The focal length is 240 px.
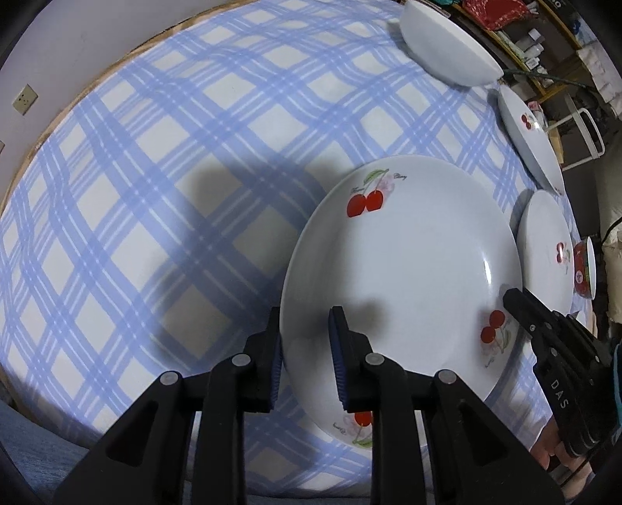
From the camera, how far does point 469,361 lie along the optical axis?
0.429ft

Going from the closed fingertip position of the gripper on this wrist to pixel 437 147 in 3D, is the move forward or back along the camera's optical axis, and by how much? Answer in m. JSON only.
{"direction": "forward", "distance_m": 0.029}

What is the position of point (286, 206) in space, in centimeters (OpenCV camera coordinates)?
(-1.1, -2.5, 12.7)

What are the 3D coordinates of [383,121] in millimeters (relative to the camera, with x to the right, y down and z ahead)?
(55, -96, 150)

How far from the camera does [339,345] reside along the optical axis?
0.09 metres

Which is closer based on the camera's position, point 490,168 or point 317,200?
point 317,200

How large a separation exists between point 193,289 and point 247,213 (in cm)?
4.9

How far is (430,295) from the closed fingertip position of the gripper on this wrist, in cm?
7.7

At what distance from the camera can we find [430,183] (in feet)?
0.41

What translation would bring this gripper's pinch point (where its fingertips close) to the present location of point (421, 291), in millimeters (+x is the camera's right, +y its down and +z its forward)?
(69, -12, 2)

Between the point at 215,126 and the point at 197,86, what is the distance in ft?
0.15

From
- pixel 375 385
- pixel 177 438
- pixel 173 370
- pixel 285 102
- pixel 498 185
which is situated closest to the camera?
pixel 177 438

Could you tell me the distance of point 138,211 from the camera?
10.8 centimetres

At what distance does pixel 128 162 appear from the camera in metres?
0.11

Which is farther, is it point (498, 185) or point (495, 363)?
point (498, 185)

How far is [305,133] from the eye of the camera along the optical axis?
135 mm

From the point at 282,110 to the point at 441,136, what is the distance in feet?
0.43

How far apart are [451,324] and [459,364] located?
0.03m

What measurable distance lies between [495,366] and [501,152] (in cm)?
22.2

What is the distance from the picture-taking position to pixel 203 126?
12.3 cm

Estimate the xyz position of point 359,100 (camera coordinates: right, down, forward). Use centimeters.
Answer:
(3.7, -11.2, 14.8)

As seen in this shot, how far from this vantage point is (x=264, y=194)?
0.411 ft

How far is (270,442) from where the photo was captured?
0.11 m

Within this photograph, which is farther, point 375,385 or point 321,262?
point 321,262

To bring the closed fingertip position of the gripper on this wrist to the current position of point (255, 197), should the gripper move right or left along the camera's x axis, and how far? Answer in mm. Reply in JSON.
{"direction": "left", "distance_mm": 28}

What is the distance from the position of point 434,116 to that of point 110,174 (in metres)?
0.25

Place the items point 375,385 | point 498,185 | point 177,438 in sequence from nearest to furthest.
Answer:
point 177,438, point 375,385, point 498,185
